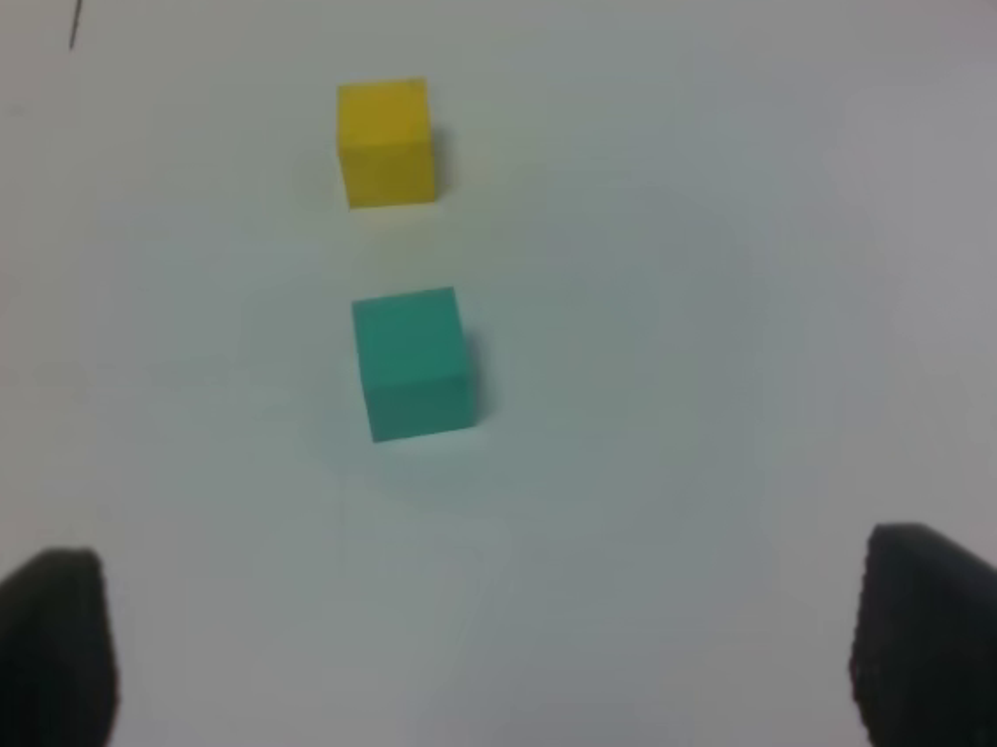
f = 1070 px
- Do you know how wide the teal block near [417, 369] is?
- 0.039 meters
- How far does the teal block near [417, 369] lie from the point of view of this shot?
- 0.383 meters
